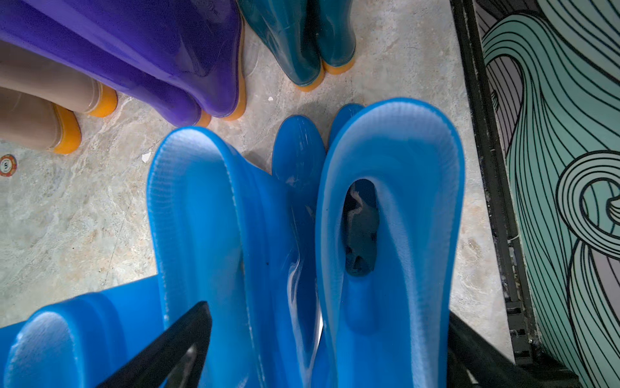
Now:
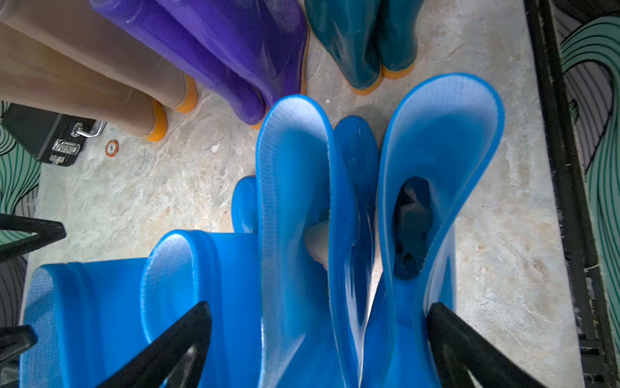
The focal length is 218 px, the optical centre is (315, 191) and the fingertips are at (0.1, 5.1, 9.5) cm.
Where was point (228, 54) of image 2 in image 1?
[133, 55]
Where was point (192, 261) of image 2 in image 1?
[71, 337]
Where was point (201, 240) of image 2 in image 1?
[86, 306]
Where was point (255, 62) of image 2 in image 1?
[173, 62]
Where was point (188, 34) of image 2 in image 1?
[74, 35]
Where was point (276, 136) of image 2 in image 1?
[176, 171]
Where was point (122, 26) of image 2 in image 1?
out of view
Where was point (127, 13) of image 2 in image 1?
out of view
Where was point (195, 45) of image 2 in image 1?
[88, 45]
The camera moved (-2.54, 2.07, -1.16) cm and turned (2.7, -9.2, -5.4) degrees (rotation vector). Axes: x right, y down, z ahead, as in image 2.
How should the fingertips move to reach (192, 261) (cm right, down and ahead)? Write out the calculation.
In image 1: (71, 337)
Lens distortion: small
Without the rotation = (71, 337) rotated by (-2.7, 9.2, 5.4) degrees = (122, 309)
Disparity in x = 122 - 192 = -70 px
Pixels from centre = 122 - 315 = -193 px
Depth = (focal length * move right - pixels from centre * move ahead) / disparity = (218 * (-2.54) - (-193) * (-1.16)) / (-70) = (-553.72 - 223.88) / (-70) = -777.6 / (-70) = 11.1 cm
Right of the camera ≈ -6.3 cm
Down from the camera ≈ 3.3 cm
Offset = (right, down, depth) - fingertips = (-6.3, 3.3, 11.1) - (0.1, 5.1, 9.5) = (-6.4, -1.8, 1.6) cm
Would closing now pinch that exact spot? no
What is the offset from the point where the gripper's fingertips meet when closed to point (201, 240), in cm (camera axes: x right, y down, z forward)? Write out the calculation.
In image 1: (86, 306)
Lens distortion: small
Without the rotation = (86, 306) rotated by (-2.7, 9.2, 5.4) degrees = (137, 284)
Disparity in x = 137 - 201 = -64 px
Pixels from centre = 137 - 315 = -178 px
Depth = (focal length * move right - pixels from centre * move ahead) / disparity = (218 * (-2.54) - (-178) * (-1.16)) / (-64) = (-553.72 - 206.48) / (-64) = -760.2 / (-64) = 11.9 cm
Right of the camera ≈ -6.2 cm
Down from the camera ≈ 2.5 cm
Offset = (right, down, depth) - fingertips = (-6.2, 2.5, 11.9) - (0.1, 5.1, 9.5) = (-6.3, -2.6, 2.4) cm
Would closing now pinch that exact spot? no
